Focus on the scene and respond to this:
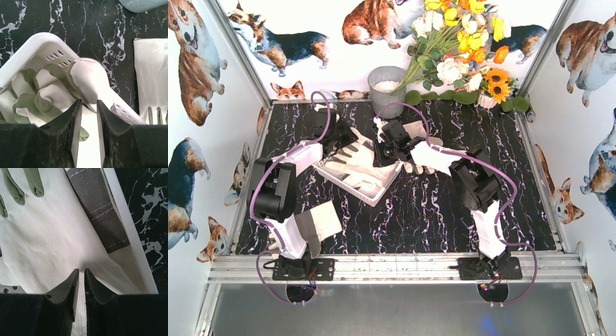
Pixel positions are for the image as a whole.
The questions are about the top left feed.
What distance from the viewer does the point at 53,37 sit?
127 mm

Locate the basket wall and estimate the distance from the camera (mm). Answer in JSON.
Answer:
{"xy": [26, 52], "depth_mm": 118}

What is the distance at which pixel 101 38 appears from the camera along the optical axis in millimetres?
250

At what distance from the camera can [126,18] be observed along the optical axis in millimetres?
274

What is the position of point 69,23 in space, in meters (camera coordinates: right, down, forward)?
(-0.023, -0.097, 0.219)

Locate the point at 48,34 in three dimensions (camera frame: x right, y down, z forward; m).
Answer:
(-0.032, -0.044, 0.125)

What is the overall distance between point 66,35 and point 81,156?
185 millimetres

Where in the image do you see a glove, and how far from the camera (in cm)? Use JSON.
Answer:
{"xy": [87, 75], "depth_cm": 13.6}

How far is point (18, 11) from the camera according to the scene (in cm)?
18.5

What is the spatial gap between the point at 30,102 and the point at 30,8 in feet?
0.435

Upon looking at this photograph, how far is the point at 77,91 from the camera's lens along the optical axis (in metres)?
0.152

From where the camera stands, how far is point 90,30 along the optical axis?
0.779ft

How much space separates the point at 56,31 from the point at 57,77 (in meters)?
0.089

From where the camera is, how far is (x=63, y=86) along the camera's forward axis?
0.537ft

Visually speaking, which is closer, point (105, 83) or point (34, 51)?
point (34, 51)

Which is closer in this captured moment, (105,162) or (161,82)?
(105,162)

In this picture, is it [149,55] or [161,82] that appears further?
[161,82]

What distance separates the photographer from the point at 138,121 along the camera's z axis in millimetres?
194
